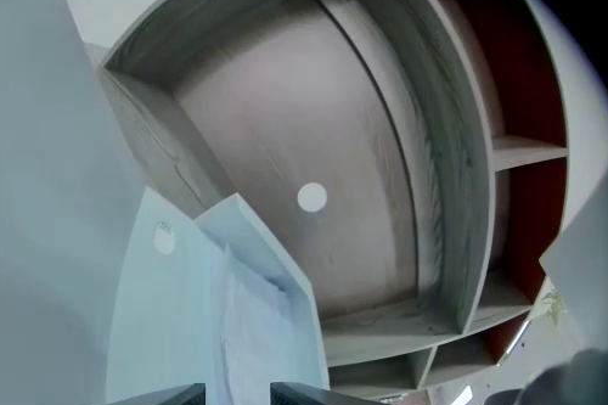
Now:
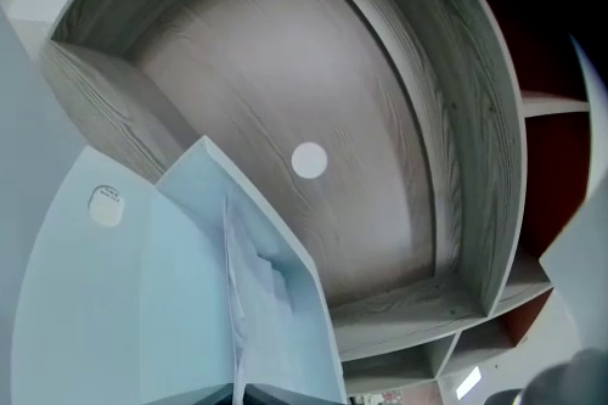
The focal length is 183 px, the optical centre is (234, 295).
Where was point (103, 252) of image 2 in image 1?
[167, 273]
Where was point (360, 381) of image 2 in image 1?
[349, 388]
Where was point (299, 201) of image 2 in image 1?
[301, 229]
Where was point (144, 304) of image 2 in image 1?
[190, 310]
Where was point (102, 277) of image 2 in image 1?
[167, 291]
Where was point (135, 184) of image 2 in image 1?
[182, 220]
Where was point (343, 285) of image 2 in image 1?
[336, 300]
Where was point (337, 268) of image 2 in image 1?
[330, 286]
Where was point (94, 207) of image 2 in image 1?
[155, 238]
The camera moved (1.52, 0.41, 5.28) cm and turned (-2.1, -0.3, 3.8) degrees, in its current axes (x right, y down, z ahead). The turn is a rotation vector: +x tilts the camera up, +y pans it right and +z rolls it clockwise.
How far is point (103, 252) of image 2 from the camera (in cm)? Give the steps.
Match in image 1: (167, 273)
Lens distortion: too large to triangulate
Depth ≈ 8.2 cm
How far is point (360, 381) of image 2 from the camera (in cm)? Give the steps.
Match in image 1: (349, 388)
Lens distortion: too large to triangulate
Depth ≈ 45.1 cm
